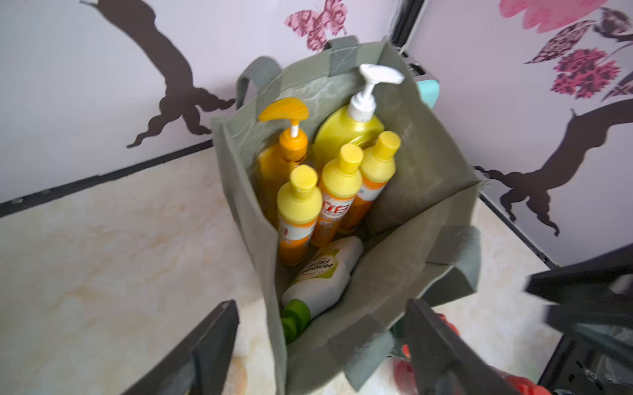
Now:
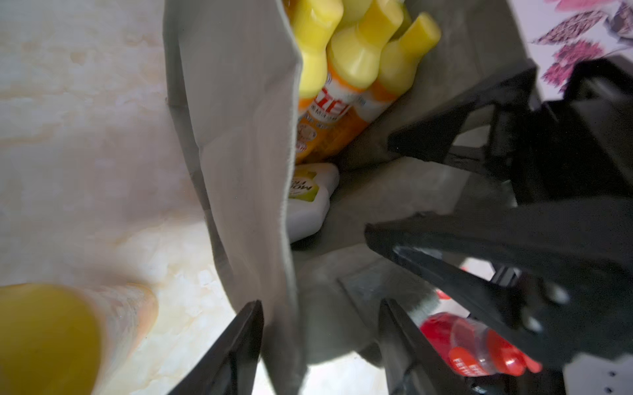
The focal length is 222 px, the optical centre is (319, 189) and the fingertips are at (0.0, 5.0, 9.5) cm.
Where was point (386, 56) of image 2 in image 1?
[366, 167]
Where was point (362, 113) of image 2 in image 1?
[365, 197]
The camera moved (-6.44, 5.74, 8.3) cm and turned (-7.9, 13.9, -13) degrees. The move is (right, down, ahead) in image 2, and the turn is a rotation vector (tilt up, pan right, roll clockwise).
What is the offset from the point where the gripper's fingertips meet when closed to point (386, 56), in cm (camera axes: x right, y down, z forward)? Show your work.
Same point in image 1: (366, 167)
Lens distortion: small, but non-square pixels can throw off triangulation
Depth by eye ~ 22.2 cm
Right of the camera ~ 6.8 cm
Down from the camera ~ -12.5 cm
Offset = (right, down, depth) - fingertips = (6.8, -12.5, 22.2) - (0.0, 5.0, 9.5) = (6.8, -17.5, 12.7) cm
If I closed now, would that point be between the fingertips? no
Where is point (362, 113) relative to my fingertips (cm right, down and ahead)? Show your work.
Same point in image 1: (365, 197)
Lens distortion: small, but non-square pixels can throw off triangulation
Depth by eye ~ 27.1 cm
Right of the camera ~ 5.3 cm
Down from the camera ~ -8.7 cm
Offset = (right, down, depth) - fingertips = (5.3, -8.7, 27.1) - (0.0, 5.0, 9.5) = (5.3, -13.7, 17.6) cm
If I closed now, would that point be between the fingertips? no
